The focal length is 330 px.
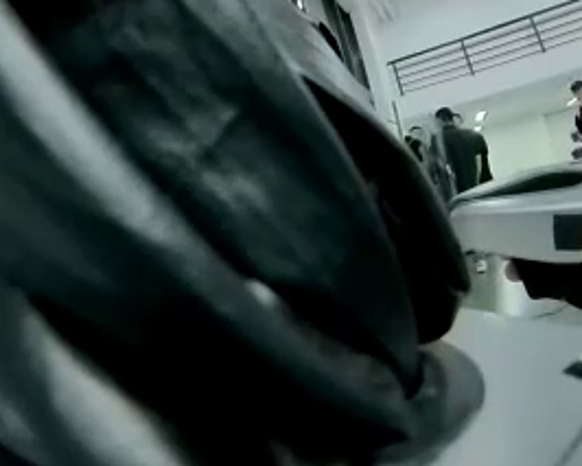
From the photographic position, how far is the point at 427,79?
5948 millimetres

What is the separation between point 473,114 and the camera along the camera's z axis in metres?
5.927

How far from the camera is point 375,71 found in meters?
5.518

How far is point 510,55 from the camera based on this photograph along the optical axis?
5.218 metres

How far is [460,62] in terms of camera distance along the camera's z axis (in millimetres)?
5582

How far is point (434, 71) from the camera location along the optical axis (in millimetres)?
5830

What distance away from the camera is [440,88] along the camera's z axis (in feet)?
19.454

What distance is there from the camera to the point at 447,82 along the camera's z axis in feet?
19.137
